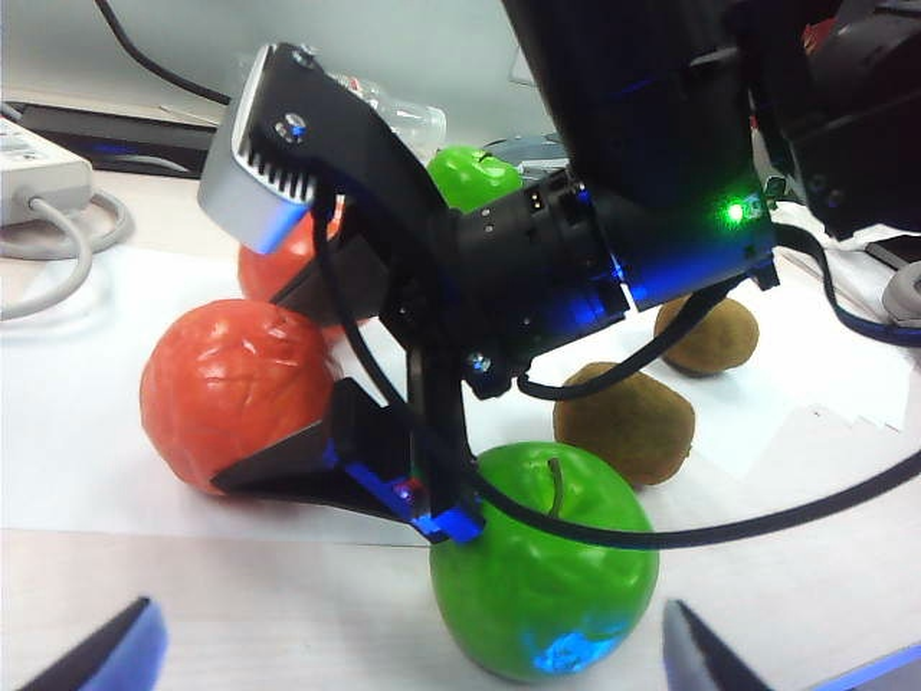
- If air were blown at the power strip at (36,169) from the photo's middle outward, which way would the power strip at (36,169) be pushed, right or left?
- left
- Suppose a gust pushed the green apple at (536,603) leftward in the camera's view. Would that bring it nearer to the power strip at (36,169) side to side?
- yes
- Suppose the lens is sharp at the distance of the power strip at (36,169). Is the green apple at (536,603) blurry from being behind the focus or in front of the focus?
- in front of the focus
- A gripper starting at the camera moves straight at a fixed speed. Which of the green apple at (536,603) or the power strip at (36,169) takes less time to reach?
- the green apple
